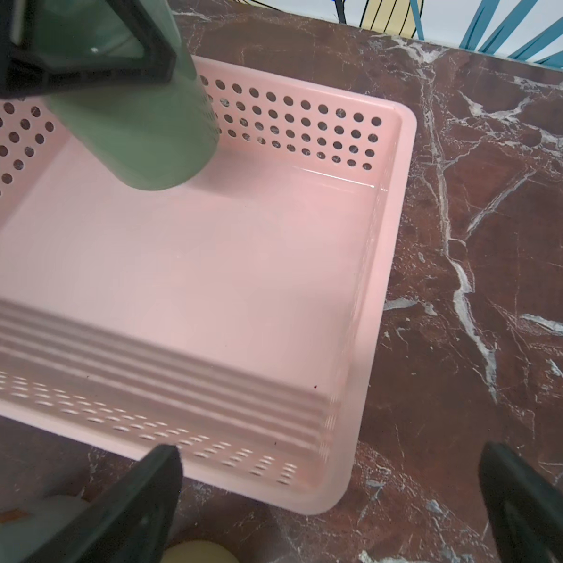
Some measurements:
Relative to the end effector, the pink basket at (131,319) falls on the left.
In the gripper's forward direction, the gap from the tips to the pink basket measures 5.9 inches.
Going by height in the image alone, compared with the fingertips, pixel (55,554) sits lower.
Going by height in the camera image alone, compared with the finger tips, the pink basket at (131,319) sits higher.
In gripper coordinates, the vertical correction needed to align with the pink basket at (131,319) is 2.1 inches down.
